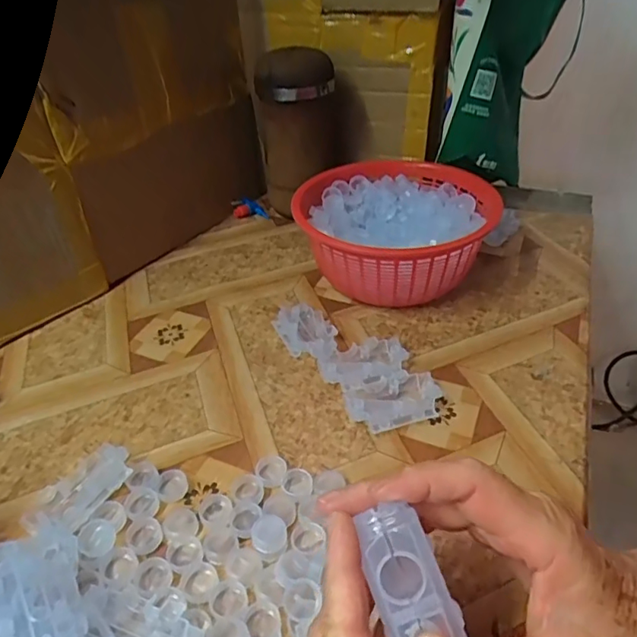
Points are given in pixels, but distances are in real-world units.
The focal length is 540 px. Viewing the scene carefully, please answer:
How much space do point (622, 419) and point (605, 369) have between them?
134mm

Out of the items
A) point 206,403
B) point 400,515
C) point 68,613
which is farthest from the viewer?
point 206,403

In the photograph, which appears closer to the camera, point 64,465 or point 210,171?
point 64,465

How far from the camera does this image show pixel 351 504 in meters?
0.233

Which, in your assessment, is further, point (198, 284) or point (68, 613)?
point (198, 284)

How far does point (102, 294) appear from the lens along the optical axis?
0.535 m

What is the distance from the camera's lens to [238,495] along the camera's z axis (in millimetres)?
344

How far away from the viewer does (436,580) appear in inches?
8.26

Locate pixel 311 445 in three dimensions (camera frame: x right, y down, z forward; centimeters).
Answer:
(-0.5, 8.7, 37.4)

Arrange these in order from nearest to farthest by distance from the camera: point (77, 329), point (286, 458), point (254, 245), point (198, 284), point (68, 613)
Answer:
point (68, 613)
point (286, 458)
point (77, 329)
point (198, 284)
point (254, 245)

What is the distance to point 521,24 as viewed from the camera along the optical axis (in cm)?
54.2

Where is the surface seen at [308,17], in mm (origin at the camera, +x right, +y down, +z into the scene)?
(-12, -340, 610)

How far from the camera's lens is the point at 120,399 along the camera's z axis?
41.7cm

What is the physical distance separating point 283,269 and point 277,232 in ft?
0.260

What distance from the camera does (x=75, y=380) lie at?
43.6 centimetres

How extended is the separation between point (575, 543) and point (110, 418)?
317mm

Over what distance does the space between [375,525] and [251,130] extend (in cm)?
56.3

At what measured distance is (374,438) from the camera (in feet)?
1.228

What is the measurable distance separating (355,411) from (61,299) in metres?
0.303

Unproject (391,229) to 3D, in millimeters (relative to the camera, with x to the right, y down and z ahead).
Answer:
(72, -88, 532)

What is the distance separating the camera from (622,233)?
1092 millimetres

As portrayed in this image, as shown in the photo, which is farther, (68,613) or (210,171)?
(210,171)

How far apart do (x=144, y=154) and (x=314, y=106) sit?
0.190m
